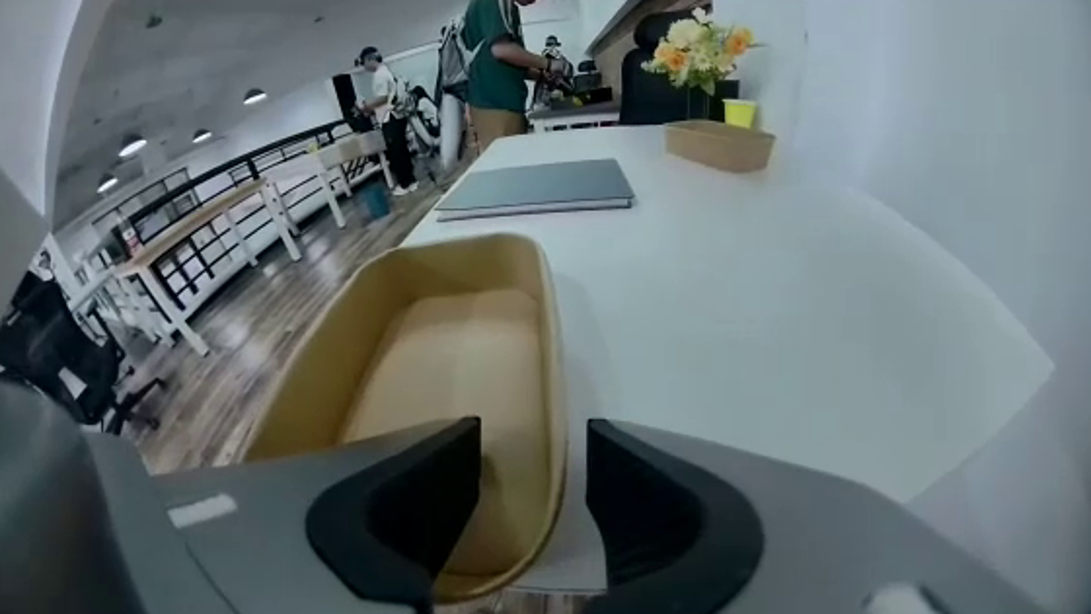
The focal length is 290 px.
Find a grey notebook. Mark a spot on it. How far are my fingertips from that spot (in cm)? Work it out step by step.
Where the fingertips would meet: pixel (513, 419), depth ≈ 10.7 cm
Grey notebook: pixel (538, 190), depth ≈ 33.6 cm
Forward = object depth − fingertip depth = 33.6 − 10.7 = 22.9 cm
Right of the fingertips ≈ 1.5 cm
Down from the fingertips ≈ -15.9 cm
Total distance = √(forward² + right² + down²) = √(22.9² + 1.5² + (-15.9)²) = 27.9 cm
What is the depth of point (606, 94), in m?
1.581
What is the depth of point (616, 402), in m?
0.129
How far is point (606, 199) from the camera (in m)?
0.291
